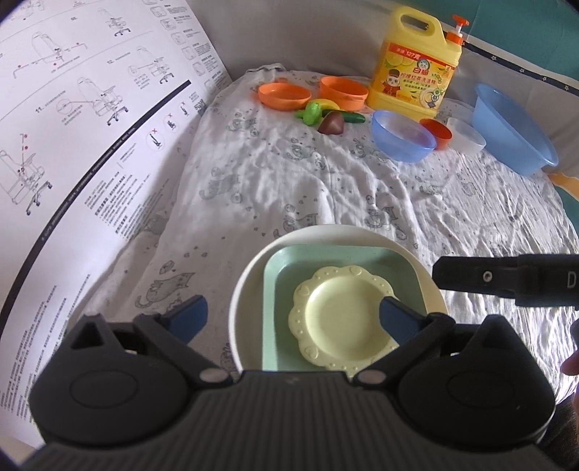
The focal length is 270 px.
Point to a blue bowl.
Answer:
(402,135)

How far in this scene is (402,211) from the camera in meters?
0.30

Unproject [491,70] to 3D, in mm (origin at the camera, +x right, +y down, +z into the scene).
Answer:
(518, -420, 452)

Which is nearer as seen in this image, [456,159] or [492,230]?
[492,230]

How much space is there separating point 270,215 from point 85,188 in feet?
0.69

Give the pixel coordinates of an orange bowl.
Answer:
(343,92)

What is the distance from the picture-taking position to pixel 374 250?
246 mm

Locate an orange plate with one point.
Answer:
[283, 95]

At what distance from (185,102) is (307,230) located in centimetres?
32.7

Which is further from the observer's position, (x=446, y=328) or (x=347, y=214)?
(x=347, y=214)

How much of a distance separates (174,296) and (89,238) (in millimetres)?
119

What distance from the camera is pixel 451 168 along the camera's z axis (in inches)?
15.46

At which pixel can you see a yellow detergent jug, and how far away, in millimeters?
(416, 65), 382 millimeters

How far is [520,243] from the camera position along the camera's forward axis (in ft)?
1.02

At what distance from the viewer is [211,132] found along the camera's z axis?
0.37 m

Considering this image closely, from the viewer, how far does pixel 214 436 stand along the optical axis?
0.131ft

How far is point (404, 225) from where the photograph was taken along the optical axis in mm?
291

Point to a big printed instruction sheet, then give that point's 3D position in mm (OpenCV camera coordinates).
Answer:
(90,127), at (-239, -125, 234)

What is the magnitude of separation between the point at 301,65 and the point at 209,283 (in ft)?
1.84

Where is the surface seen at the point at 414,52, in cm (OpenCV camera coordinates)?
(21.8, -32.0, 36.3)

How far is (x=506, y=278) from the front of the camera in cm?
10.3

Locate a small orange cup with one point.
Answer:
(438, 133)

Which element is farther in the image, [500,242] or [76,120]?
[500,242]
